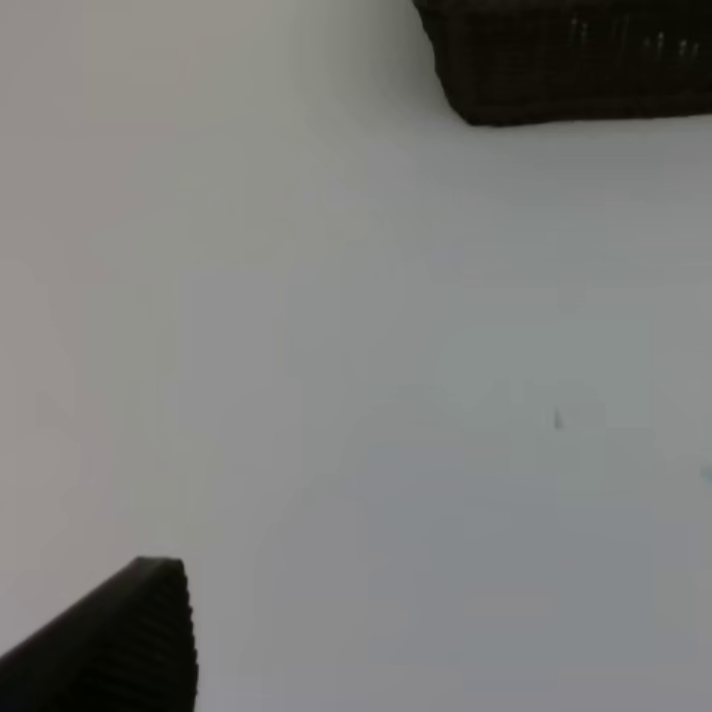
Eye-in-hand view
For alignment with the dark basket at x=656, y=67, would you move the gripper left or right?
right
Estimate the distance from the camera to the dark basket. I need it in mm.
roughly 486 mm
